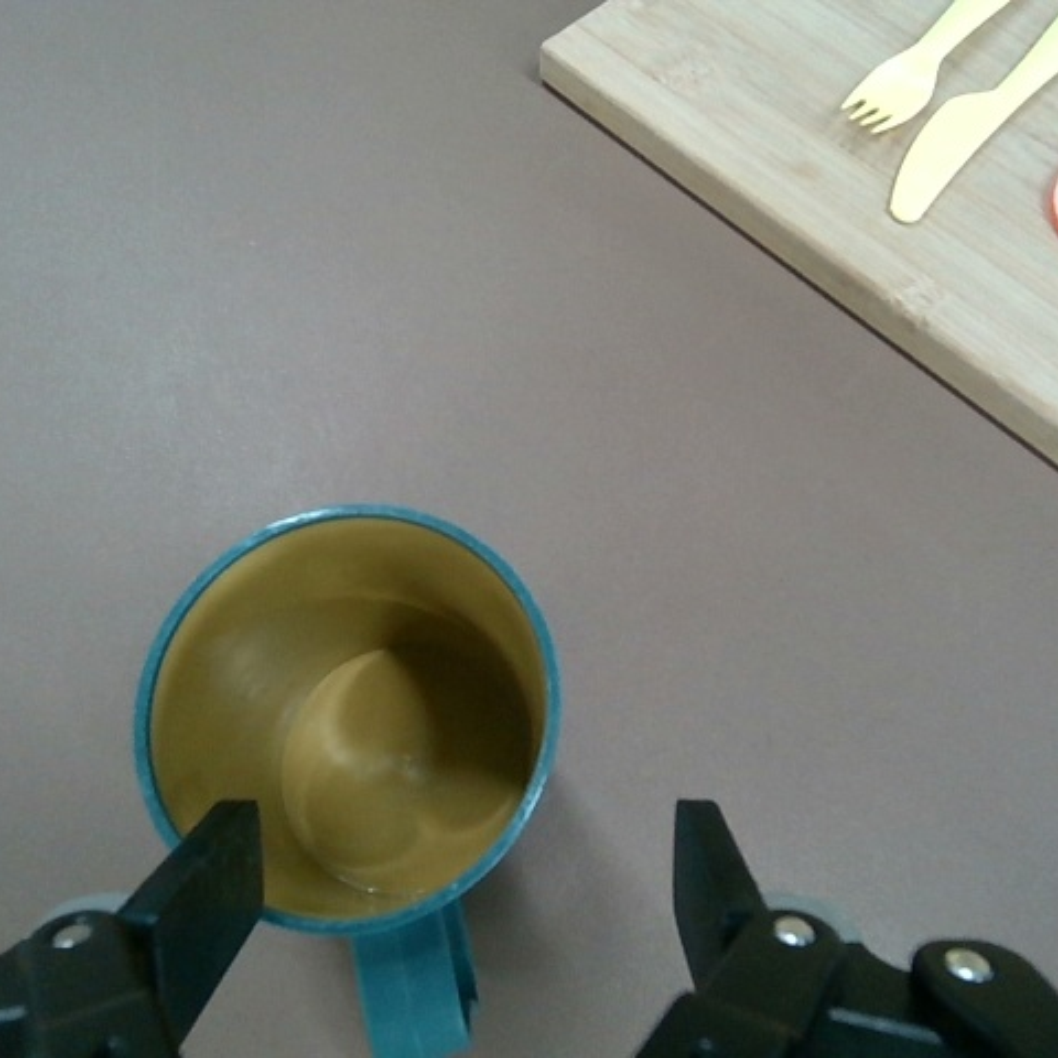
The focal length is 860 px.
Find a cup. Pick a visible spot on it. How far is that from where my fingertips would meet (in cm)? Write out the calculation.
Where the fingertips would meet: pixel (466, 861), depth ≈ 16.4 cm
Cup: pixel (349, 677), depth ≈ 24.6 cm
Ahead = object depth − fingertip depth = 24.6 − 16.4 = 8.2 cm
Right of the fingertips ≈ -3.9 cm
Down from the fingertips ≈ -2.2 cm
Distance = √(ahead² + right² + down²) = √(8.2² + (-3.9)² + (-2.2)²) = 9.3 cm
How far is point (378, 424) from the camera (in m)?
0.30
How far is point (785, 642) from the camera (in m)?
0.27
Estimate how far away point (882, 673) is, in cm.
26.8
